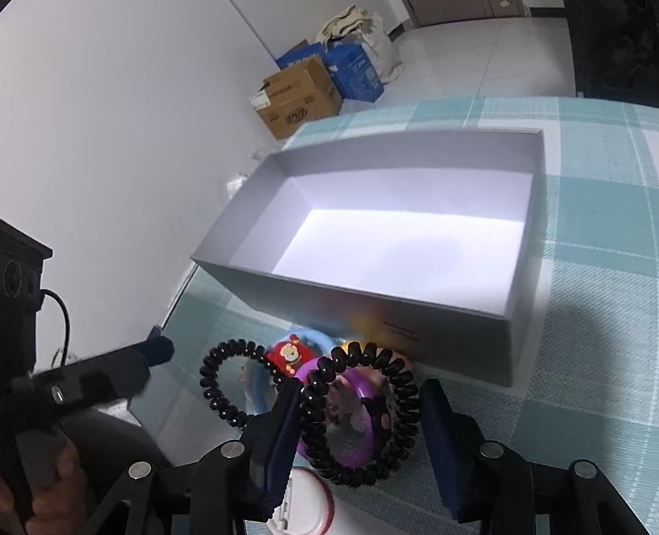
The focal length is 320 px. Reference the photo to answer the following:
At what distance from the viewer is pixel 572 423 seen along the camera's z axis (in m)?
0.091

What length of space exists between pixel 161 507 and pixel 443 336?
10.2 cm

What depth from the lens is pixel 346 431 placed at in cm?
13.4

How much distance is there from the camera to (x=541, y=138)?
0.109 metres

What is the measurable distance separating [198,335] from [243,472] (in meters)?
0.197

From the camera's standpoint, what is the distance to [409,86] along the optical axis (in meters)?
1.282

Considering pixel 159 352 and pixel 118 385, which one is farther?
pixel 159 352

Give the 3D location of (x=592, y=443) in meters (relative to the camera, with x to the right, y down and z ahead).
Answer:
(0.102, 0.067, 0.082)

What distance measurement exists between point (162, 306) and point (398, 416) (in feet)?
3.503

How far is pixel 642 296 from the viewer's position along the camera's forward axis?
0.099 meters

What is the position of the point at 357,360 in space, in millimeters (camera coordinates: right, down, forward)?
(10, 33, 113)

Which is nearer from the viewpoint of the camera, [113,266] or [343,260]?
[343,260]

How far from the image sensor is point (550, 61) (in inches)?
37.79

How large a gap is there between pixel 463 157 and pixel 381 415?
0.422ft

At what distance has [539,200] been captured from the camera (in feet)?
0.349

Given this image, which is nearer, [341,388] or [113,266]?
[341,388]

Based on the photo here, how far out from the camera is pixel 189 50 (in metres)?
0.890

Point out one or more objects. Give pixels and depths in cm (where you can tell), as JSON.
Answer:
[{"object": "empty grey box", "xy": [388, 248], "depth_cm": 19.6}, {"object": "black coil bracelet", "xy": [360, 414]}, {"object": "bench", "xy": [645, 336]}]
